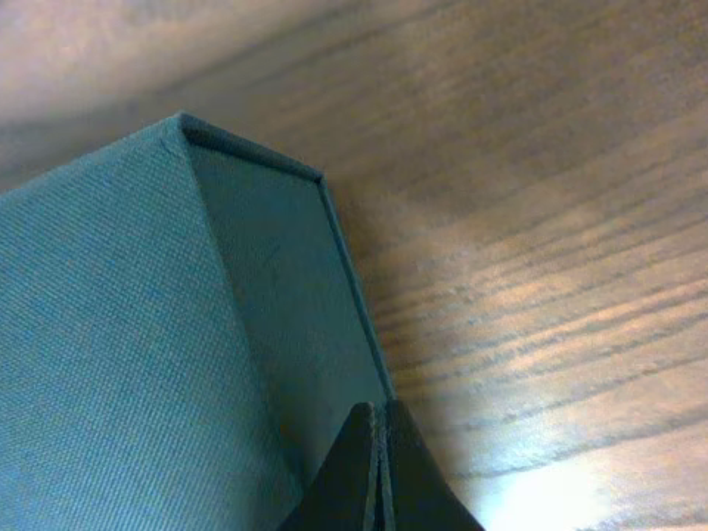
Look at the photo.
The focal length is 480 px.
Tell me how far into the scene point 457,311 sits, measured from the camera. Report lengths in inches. Approx. 6.2 in
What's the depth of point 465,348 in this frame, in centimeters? Approx. 15.8 cm
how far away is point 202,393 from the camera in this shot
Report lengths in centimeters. Approx. 8.6 cm
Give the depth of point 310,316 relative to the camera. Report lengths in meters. Approx. 0.115 m
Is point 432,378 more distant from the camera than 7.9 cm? Yes
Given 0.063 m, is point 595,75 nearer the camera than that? No
